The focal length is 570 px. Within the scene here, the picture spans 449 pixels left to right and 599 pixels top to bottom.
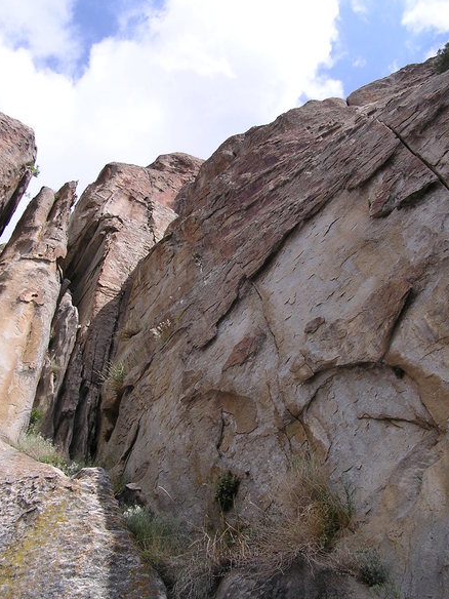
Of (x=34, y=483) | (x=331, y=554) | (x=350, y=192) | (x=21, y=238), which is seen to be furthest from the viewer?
(x=21, y=238)

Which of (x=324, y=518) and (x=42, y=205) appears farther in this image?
(x=42, y=205)

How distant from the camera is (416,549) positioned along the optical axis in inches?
187

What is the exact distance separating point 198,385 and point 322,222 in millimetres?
3033

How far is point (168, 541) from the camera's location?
671 cm

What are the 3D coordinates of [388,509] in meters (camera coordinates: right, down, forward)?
(1.49, 1.91, 5.22)

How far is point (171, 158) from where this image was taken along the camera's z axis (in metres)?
22.1

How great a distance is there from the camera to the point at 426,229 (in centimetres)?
643

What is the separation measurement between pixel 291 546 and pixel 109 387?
21.9ft

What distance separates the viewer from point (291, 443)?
22.2ft

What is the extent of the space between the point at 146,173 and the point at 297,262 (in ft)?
40.9

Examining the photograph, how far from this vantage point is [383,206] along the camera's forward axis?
282 inches

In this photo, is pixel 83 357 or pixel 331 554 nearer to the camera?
pixel 331 554

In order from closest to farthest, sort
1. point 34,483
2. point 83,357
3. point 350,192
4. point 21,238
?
point 34,483
point 350,192
point 83,357
point 21,238

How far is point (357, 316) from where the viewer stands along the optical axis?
21.7 ft

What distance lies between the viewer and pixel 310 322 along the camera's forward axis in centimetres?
720

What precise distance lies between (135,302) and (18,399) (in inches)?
140

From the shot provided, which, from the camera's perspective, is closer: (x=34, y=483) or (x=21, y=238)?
(x=34, y=483)

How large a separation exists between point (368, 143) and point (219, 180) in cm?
572

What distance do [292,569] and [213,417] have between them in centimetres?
326

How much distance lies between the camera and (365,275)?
6912mm

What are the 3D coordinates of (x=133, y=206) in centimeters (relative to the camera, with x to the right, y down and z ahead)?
(-281, -287, 1773)

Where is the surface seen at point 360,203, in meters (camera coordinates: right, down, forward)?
(1.84, -1.30, 7.75)
